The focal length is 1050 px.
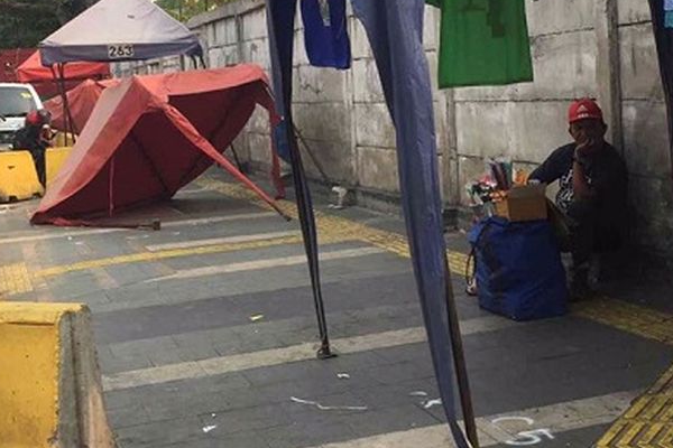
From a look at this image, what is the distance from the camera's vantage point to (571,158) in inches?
304

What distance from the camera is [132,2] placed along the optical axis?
17.9m

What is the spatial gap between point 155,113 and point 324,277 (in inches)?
184

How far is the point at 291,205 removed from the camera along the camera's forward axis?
1445 cm

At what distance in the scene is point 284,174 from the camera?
1695 cm

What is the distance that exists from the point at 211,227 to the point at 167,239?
0.82 metres

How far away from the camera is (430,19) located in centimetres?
1066

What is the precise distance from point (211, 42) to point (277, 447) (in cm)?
1653

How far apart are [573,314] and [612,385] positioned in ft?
5.24

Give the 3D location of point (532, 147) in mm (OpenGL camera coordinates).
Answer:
(1734, 680, -9249)

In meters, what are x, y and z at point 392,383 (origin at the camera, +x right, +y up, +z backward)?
(0.31, -0.88, -5.90)

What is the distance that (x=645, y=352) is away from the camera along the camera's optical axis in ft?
19.9

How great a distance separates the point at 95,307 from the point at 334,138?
257 inches

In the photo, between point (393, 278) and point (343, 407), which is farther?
point (393, 278)

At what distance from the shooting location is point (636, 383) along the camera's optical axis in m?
5.52

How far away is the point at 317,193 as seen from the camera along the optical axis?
15193 millimetres

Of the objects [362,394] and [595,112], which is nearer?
[362,394]

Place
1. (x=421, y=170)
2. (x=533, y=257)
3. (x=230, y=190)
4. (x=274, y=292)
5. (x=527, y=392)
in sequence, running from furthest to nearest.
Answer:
(x=230, y=190) > (x=274, y=292) > (x=533, y=257) > (x=527, y=392) > (x=421, y=170)

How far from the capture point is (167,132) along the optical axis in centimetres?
1329

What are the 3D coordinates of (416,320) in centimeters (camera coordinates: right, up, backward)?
(56, -67, -735)

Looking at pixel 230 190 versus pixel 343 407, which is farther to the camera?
pixel 230 190

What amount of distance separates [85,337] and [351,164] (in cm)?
952

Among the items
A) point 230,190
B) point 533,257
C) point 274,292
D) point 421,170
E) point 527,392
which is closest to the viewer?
point 421,170
